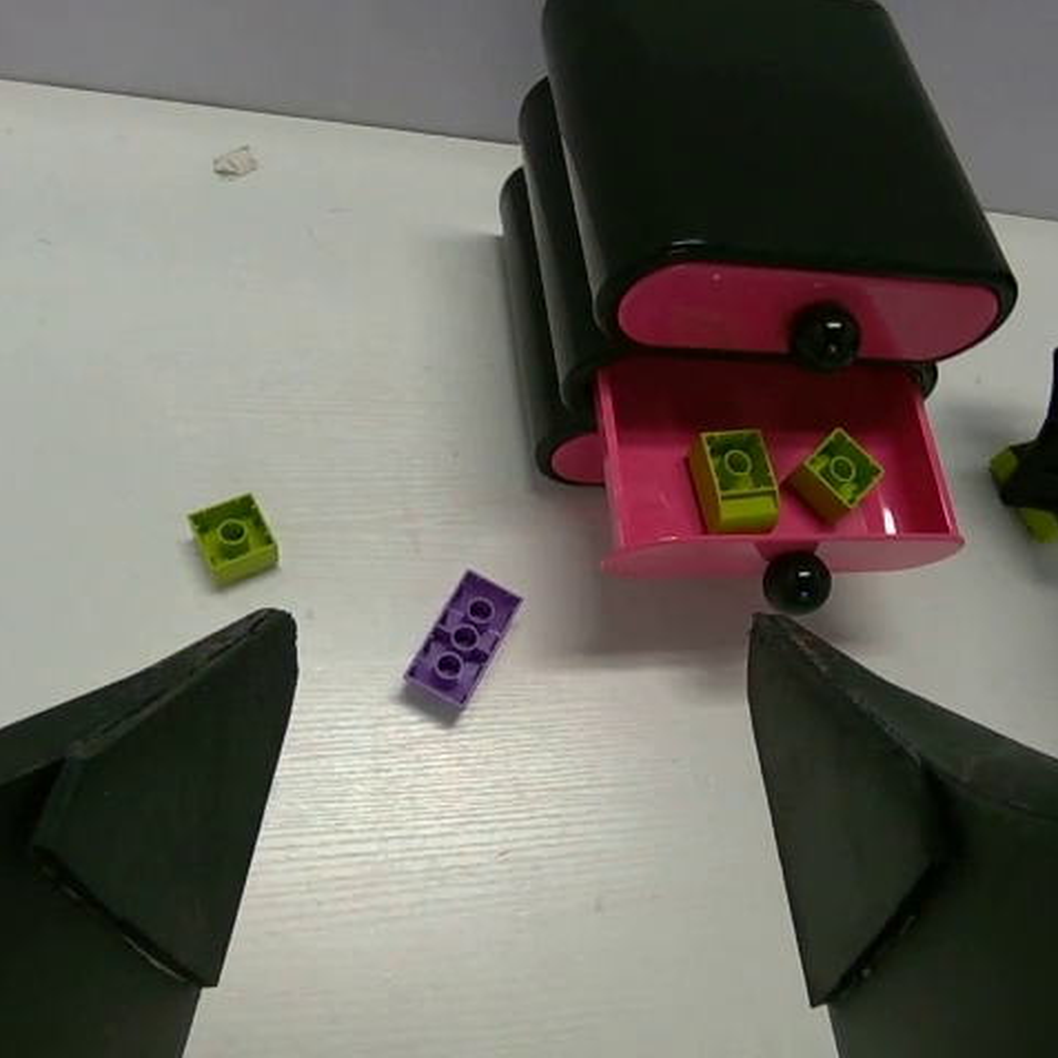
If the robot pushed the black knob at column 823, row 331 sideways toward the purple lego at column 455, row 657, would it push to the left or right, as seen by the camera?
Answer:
Left
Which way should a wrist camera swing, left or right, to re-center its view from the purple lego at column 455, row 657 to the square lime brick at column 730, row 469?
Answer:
Right
